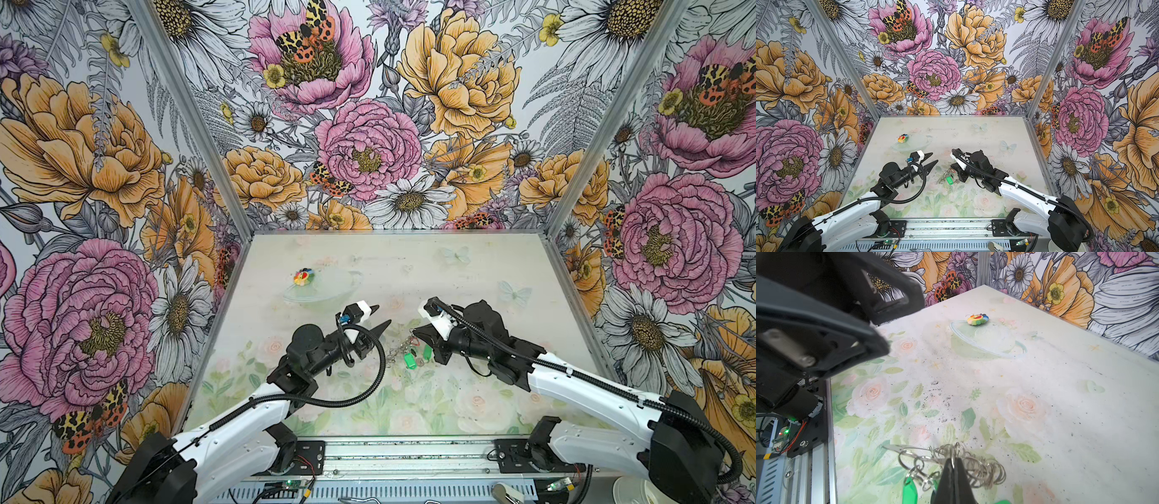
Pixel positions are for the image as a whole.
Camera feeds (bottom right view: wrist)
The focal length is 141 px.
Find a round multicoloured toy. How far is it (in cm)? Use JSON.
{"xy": [977, 319], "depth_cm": 47.3}
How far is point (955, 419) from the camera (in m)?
0.299
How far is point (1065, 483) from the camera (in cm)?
22.1
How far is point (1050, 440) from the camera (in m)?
0.259
